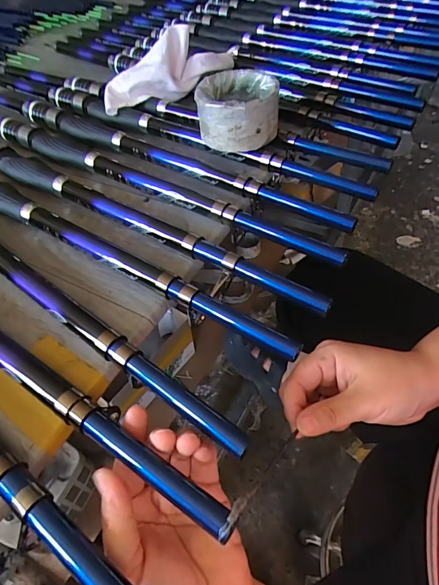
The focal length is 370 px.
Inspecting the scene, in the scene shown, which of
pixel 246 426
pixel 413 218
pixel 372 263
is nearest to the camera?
pixel 372 263

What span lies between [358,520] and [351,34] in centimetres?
68.9

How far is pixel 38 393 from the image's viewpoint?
23.2 cm

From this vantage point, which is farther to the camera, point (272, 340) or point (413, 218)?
point (413, 218)

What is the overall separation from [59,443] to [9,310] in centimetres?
12.7

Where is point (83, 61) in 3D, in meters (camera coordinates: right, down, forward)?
(-0.226, -0.384, 0.615)

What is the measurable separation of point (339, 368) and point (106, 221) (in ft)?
0.80

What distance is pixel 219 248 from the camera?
0.29 m

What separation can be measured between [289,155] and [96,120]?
25.2 cm

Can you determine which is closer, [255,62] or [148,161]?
[148,161]

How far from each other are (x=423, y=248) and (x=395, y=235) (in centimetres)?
10.8

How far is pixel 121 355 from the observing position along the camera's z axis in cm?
24.1

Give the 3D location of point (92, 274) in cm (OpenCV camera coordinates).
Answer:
(-10.7, -1.5, 31.1)

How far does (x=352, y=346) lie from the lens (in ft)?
0.91

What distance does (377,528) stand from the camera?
0.42m

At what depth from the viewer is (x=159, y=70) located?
1.475ft

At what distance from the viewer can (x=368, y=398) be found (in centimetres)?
25.3

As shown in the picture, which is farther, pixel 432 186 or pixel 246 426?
pixel 432 186

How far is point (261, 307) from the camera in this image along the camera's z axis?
1.23m

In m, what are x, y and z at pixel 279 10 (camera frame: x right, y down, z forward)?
(0.106, -0.503, 0.659)

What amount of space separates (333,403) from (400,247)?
1.29m

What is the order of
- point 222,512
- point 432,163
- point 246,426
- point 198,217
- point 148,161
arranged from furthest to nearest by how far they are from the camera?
point 432,163 > point 246,426 > point 148,161 > point 198,217 > point 222,512

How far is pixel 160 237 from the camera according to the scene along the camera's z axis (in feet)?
1.03
